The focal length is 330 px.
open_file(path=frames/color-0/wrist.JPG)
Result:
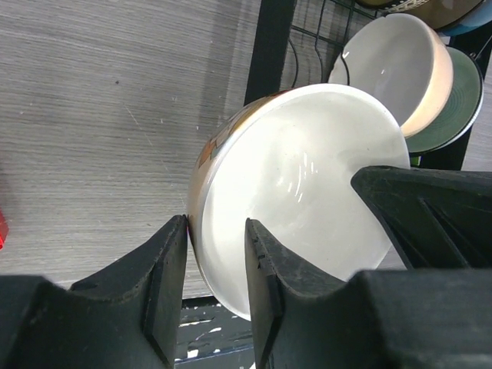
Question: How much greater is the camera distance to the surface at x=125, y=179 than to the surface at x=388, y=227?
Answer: 4.3 inches

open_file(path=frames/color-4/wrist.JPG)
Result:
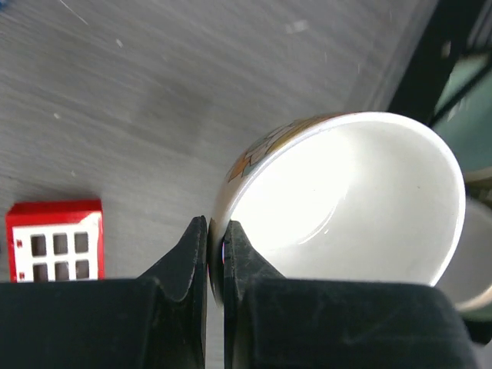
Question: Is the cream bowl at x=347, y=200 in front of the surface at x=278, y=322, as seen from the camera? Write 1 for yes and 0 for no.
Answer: 0

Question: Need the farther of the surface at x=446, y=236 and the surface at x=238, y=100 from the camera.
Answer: the surface at x=238, y=100

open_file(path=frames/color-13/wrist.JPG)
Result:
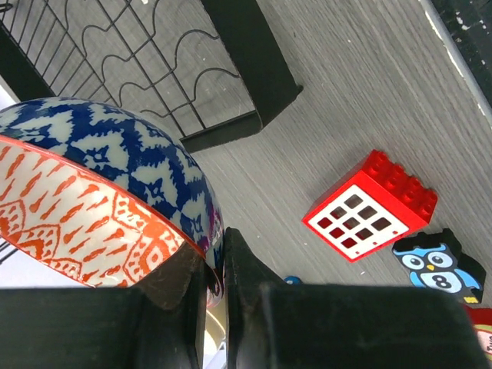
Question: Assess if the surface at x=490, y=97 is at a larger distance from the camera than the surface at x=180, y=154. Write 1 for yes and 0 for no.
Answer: 1

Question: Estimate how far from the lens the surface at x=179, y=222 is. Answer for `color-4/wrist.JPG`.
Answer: 11.8 inches

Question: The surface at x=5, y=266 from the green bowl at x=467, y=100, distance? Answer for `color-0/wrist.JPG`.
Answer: 16.9 inches

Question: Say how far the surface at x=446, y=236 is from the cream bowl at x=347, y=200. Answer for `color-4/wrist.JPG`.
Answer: 1.9 inches

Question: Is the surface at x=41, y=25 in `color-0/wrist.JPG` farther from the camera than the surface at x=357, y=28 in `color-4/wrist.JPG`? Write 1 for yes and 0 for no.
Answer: 0

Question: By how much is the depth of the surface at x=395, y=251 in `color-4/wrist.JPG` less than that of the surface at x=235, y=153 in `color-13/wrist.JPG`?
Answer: 8.0 inches

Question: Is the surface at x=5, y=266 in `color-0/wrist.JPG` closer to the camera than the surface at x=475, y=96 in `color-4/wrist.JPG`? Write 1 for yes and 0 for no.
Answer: 1

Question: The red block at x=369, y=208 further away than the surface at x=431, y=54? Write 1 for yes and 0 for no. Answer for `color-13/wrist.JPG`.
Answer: 1

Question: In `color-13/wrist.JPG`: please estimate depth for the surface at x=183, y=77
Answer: 13.0 inches

